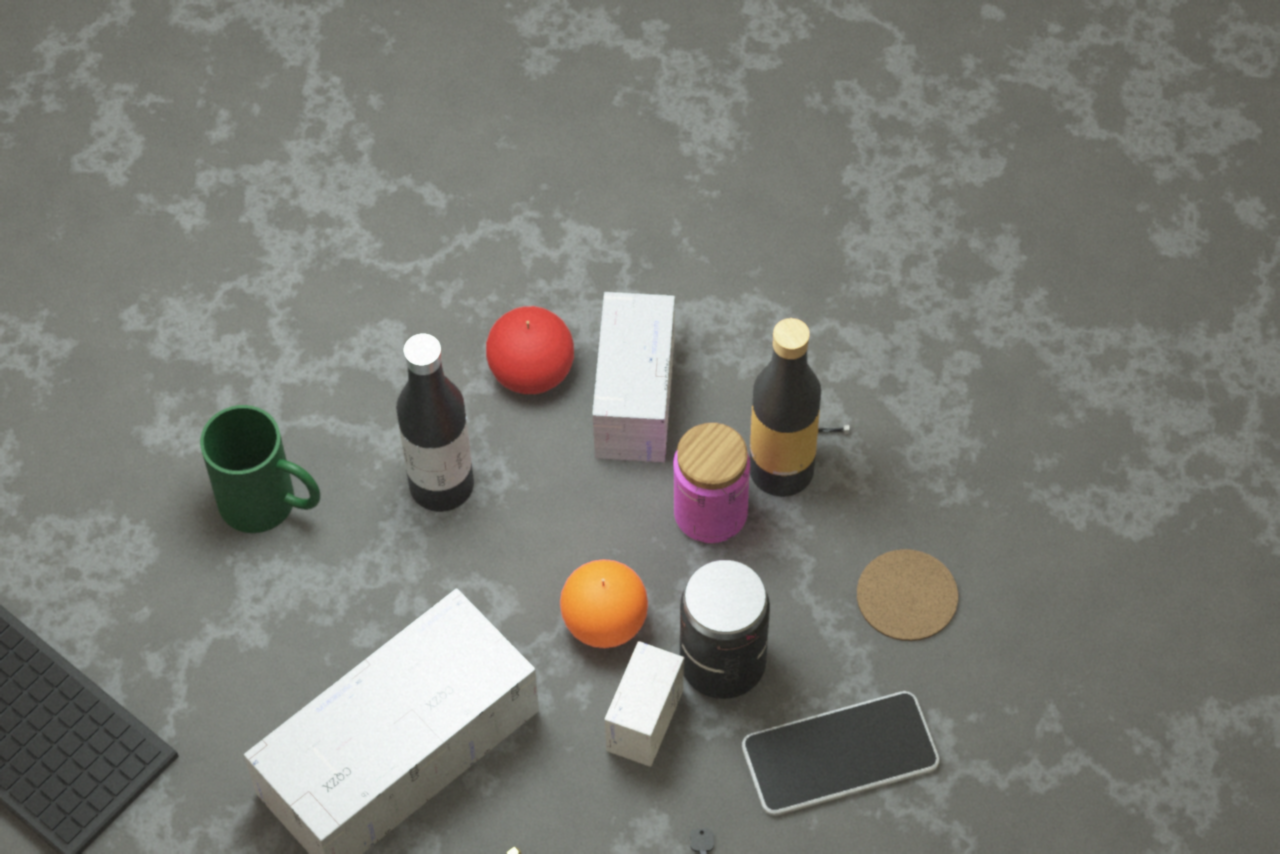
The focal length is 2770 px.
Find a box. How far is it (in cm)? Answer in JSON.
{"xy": [634, 377], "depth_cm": 250.5}
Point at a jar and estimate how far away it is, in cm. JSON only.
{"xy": [711, 483], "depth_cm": 241.3}
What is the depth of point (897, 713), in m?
2.411
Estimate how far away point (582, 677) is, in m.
2.440
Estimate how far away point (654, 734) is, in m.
2.357
